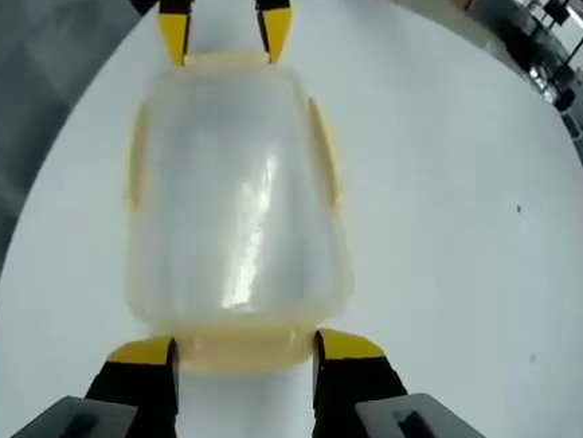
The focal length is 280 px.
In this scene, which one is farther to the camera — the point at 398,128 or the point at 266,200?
the point at 398,128

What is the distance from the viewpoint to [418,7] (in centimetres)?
219.8

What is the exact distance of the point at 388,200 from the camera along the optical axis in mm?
265

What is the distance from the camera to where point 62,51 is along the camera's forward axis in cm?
20.9

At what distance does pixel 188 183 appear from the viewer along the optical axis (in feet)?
0.621

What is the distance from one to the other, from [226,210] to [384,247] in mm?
144

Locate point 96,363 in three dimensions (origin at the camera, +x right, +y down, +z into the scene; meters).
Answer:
(-0.139, 0.113, 0.155)

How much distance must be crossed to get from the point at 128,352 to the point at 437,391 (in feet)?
0.859

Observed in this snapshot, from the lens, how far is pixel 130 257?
0.614 feet

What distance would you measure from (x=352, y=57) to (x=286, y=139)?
0.226 meters

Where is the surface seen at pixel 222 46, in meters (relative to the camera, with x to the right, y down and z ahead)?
(-0.079, -0.215, 0.300)

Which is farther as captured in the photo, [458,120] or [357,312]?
[458,120]

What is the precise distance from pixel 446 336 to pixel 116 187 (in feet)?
1.090

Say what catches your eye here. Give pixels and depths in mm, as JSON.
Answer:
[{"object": "container", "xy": [237, 204], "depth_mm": 189}]

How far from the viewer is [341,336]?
0.103 m

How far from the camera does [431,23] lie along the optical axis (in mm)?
510

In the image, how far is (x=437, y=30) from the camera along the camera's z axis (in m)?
0.498

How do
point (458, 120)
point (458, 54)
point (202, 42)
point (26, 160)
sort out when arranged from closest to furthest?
point (26, 160)
point (202, 42)
point (458, 120)
point (458, 54)
